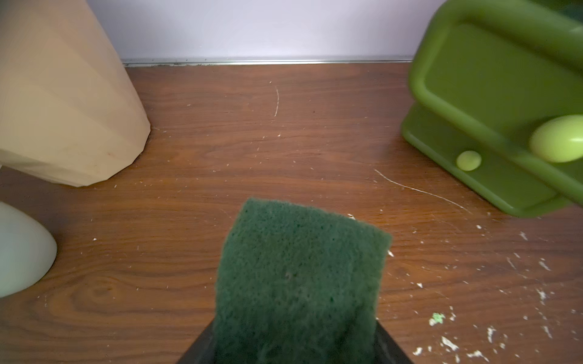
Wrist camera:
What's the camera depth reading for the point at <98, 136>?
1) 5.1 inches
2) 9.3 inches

2) 9.3 inches

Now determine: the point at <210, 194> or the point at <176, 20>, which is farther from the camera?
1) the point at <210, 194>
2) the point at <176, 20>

2) the point at <176, 20>

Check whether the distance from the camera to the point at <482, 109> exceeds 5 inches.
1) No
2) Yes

2) Yes

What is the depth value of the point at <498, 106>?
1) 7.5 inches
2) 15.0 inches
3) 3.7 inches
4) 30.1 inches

1) 7.5 inches

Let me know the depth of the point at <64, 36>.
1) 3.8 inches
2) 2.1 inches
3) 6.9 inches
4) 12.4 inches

3) 6.9 inches

